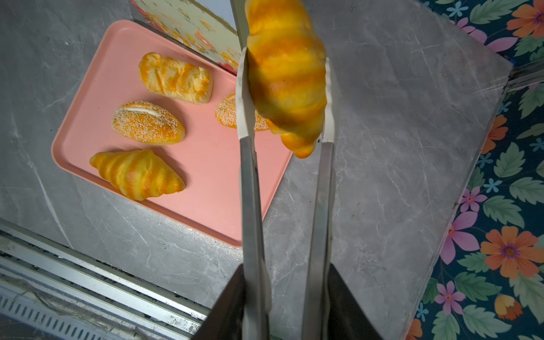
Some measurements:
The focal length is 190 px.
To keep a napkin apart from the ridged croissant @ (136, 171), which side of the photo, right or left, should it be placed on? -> Right
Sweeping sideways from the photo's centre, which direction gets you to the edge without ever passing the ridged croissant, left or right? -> Right
